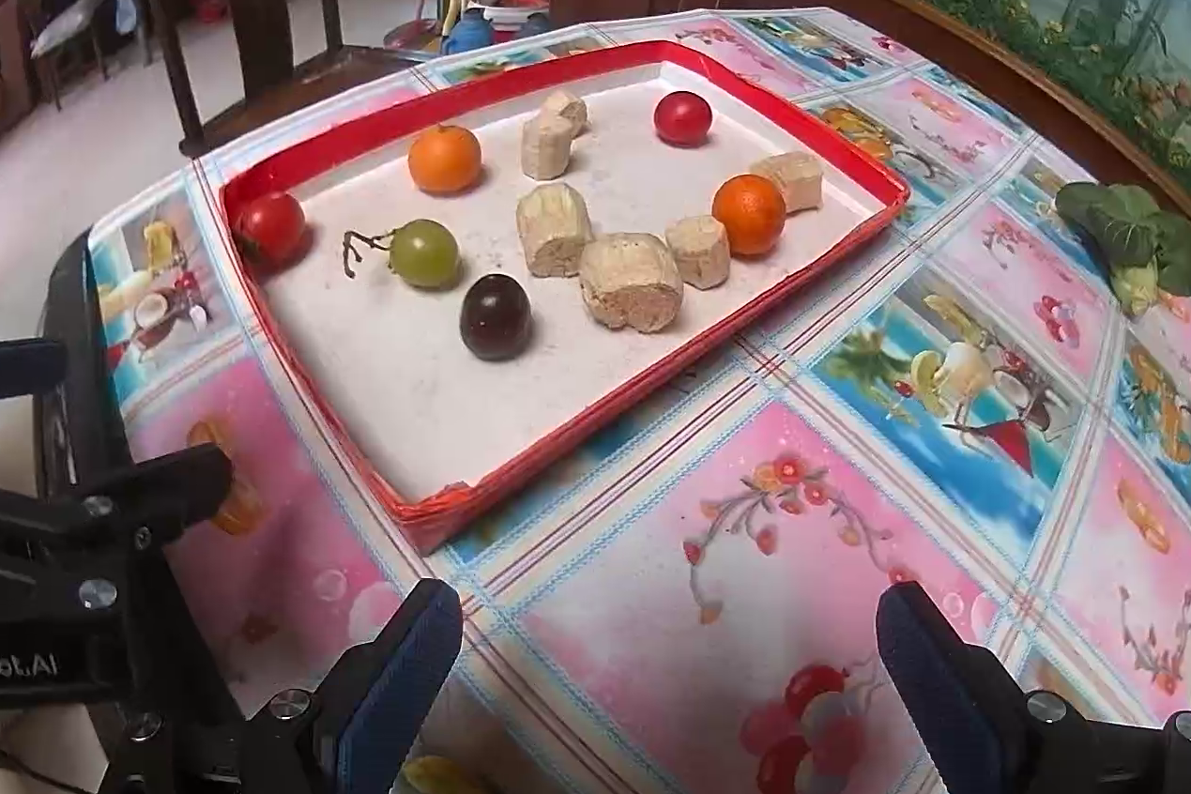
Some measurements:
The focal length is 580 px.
Q: On the screen, which way vertically is the beige chunk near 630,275 from the tray near 442,432? Up or down?
A: up
Q: Toward which side of the frame must the beige chunk be moved to get to the tray near 442,432? Say left or right.
A: left
Q: Is the beige chunk over 6 centimetres across?
A: no
